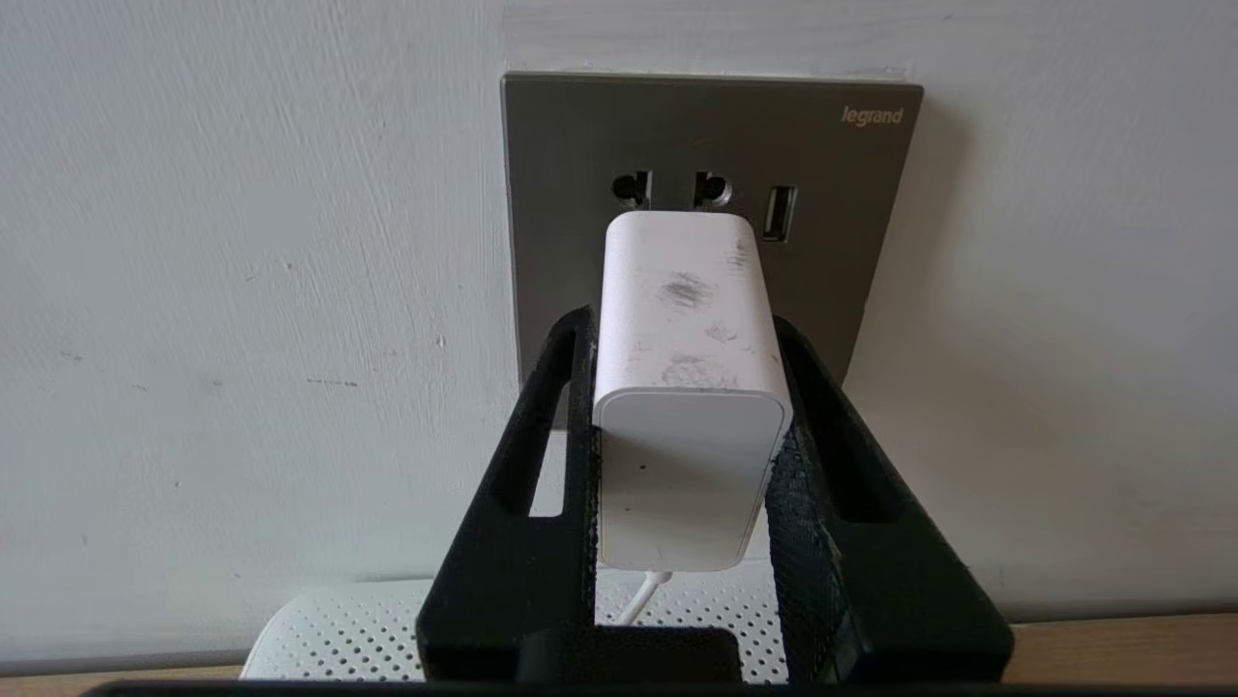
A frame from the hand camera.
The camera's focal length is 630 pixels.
(1) If my eyes are on the white router and I'm where the camera is, should I glance left or right to spot the dark-grey wall socket?
A. left B. right
Solution: B
(2) An arrow in the image starts at the white adapter and ends at the white router. Ignoring vertical movement, which way does it point, right or left?
A. left B. right
Solution: A
(3) If the rule is 'grab the white adapter unless it is farther from the camera than the dark-grey wall socket', should the white adapter be grabbed?
A. no B. yes
Solution: B
(4) In a depth map from this camera where larger values mean farther, would the white router have a smaller value than the white adapter?
A. yes B. no
Solution: B
(5) If the right half of the photo were blacked out, could you still see the dark-grey wall socket?
A. no B. yes
Solution: A
(6) If you read the image row by row starting at the top edge, which of the dark-grey wall socket or the white router comes up first?
A. the white router B. the dark-grey wall socket
Solution: B
